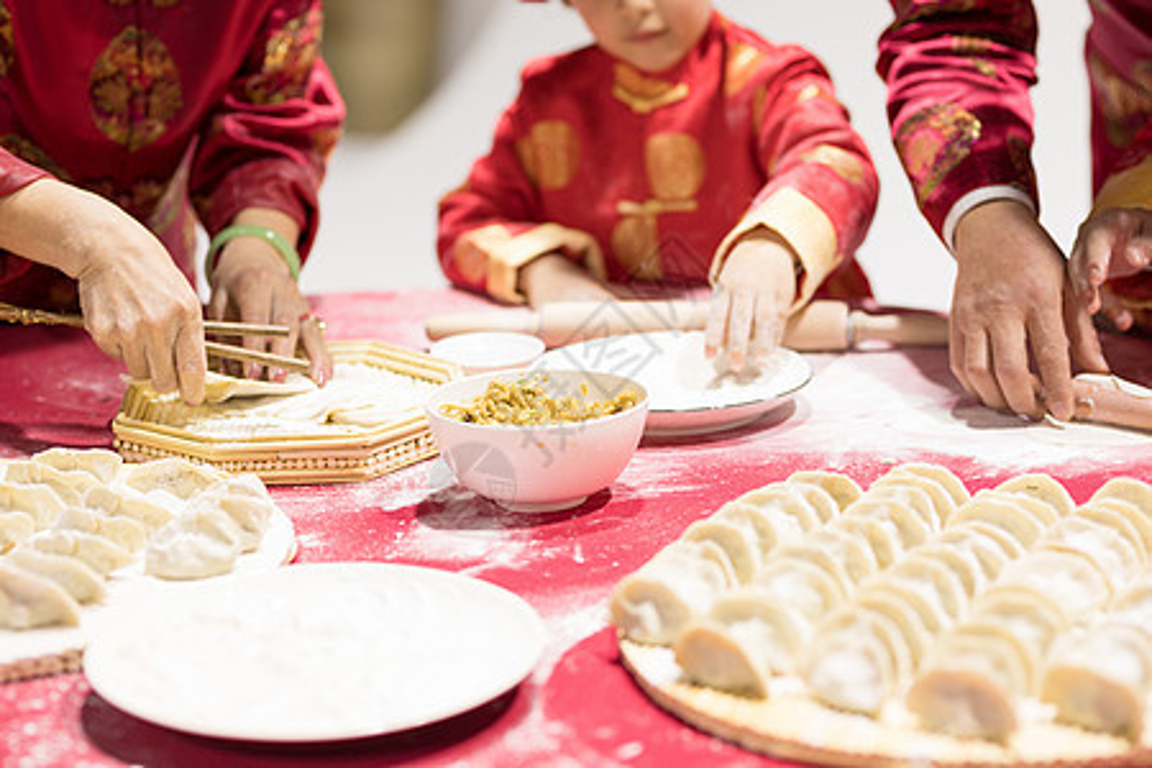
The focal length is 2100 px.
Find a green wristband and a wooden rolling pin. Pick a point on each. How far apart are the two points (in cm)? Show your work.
Green wristband: pixel (252, 234), depth: about 156.1 cm
Wooden rolling pin: pixel (692, 316), depth: about 153.7 cm
Gap in the image plane: about 33.2 cm
Depth gap = 156.1 - 153.7 = 2.4 cm
Distance = sqrt(gap in the image plane^2 + depth gap^2) = sqrt(33.2^2 + 2.4^2) = 33.3 cm
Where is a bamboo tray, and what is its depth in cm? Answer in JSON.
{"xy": [293, 449], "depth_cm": 125.1}
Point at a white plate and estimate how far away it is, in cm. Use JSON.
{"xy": [316, 651], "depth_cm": 98.3}
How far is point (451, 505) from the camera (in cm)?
121.3
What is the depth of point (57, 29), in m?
1.52
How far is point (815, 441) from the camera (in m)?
1.32
